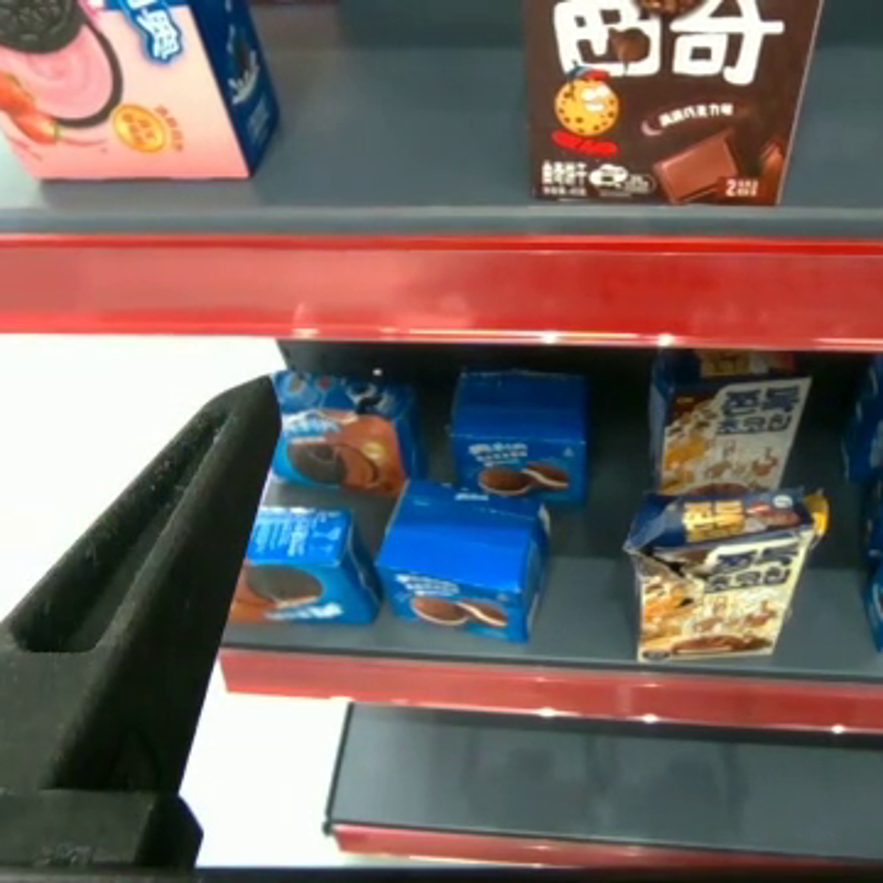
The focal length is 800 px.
Query: Can the hand, opened 20 centimetres, get around the tilted biscuit box?
Result: yes
Query: Estimate the distance between the camera and the tilted biscuit box. [cm] Reply in plain English.
Result: It's roughly 50.7 centimetres from the lens.
